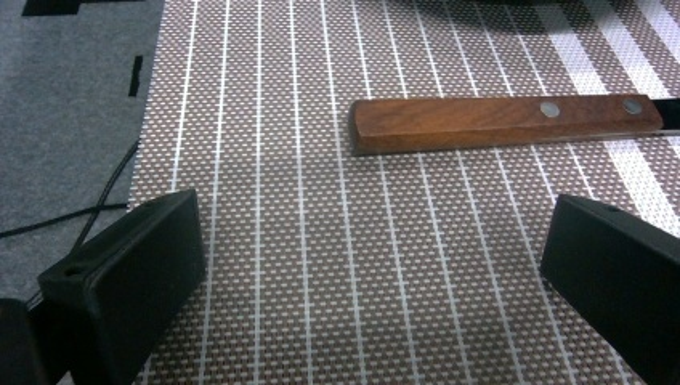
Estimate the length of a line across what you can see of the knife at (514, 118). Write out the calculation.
True size ≈ 1.4 cm
Opposite edges: (514, 98), (515, 145)
Apparent size = √((515 - 514)² + (145 - 98)²) = 47 px
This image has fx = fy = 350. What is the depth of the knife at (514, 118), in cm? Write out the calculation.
Depth = focal length × true size / apparent size = 350 × 1.4 / 47 = 10.4 cm
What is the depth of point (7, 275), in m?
0.687
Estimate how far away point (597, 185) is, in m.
0.108
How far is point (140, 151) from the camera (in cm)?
11.0
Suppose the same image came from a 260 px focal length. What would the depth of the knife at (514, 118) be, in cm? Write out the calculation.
Depth = focal length × true size / apparent size = 260 × 1.4 / 47 = 7.7 cm
